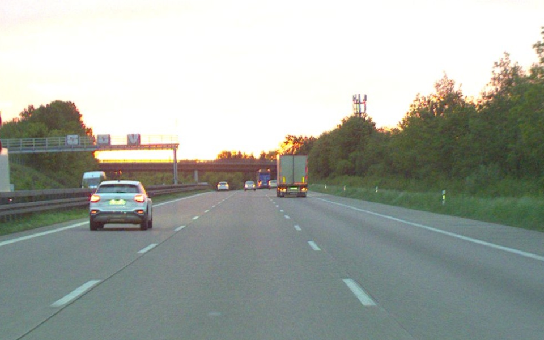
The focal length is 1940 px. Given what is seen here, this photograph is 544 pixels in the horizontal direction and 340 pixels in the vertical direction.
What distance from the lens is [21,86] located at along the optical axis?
59.1 m

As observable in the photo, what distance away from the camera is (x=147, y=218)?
56.5m

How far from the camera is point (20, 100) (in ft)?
194

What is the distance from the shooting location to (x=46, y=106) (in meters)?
59.1
